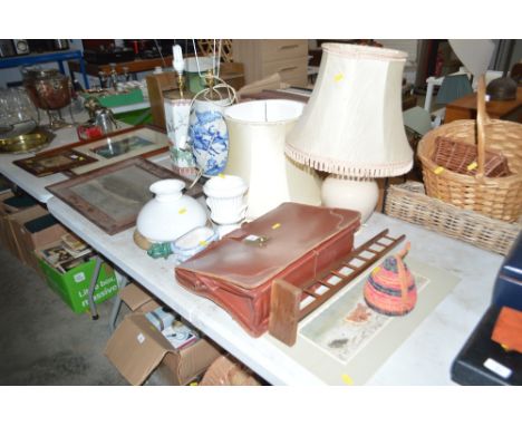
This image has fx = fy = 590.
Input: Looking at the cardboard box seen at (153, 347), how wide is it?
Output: 0.36 meters, roughly.
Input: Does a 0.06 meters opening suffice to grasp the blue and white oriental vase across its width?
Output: no
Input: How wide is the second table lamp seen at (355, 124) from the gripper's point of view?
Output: 0.29 meters, roughly.
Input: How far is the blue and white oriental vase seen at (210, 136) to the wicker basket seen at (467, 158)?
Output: Around 0.90 meters.
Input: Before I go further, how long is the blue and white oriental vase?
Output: I make the blue and white oriental vase about 0.26 meters.
